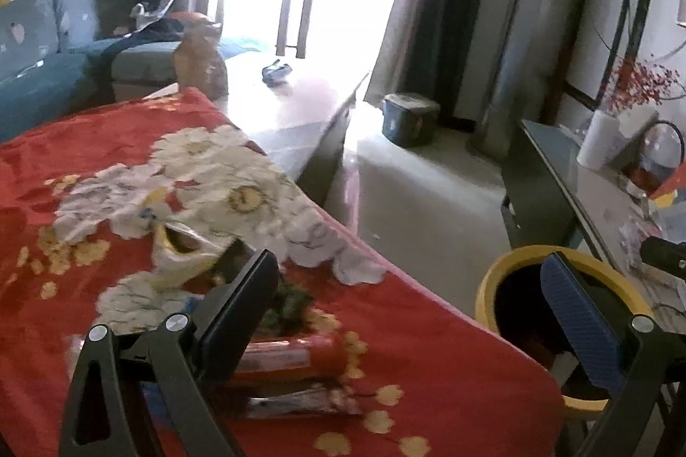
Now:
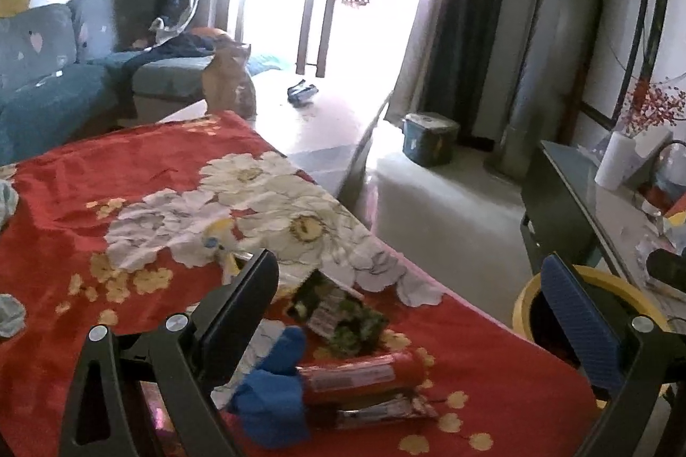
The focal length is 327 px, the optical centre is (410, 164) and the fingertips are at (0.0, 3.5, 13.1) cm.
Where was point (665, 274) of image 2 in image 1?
[654, 257]
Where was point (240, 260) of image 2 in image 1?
[172, 231]
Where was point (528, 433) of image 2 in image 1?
[475, 439]
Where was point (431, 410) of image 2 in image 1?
[352, 405]
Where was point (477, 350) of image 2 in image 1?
[419, 336]
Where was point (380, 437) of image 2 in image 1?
[294, 432]
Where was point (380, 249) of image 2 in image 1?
[320, 221]
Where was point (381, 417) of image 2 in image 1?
[293, 409]
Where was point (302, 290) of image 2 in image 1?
[223, 261]
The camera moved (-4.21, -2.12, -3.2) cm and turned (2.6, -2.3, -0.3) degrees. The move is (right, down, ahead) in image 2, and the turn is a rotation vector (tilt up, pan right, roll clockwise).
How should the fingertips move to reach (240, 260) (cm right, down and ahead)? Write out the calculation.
Same point in image 1: (172, 231)
Lens distortion: too large to triangulate
Depth ≈ 25.5 cm
Right of the camera ≈ -15.2 cm
Down from the camera ≈ 8.7 cm
From the fingertips = (right, down, depth) − fingertips = (-15.2, 8.7, 25.5) − (0.0, 3.5, 13.1) = (-15.2, 5.2, 12.4) cm
Between the fingers? no
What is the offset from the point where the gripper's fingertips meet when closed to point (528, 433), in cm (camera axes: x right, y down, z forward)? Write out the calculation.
Same point in image 1: (475, 439)
Lens distortion: too large to triangulate
Depth ≈ 16.6 cm
Right of the camera ≈ 8.6 cm
Down from the camera ≈ 19.8 cm
From the fingertips = (right, down, depth) − fingertips = (8.6, 19.8, 16.6) − (0.0, 3.5, 13.1) = (8.6, 16.3, 3.5) cm
Between the fingers? no
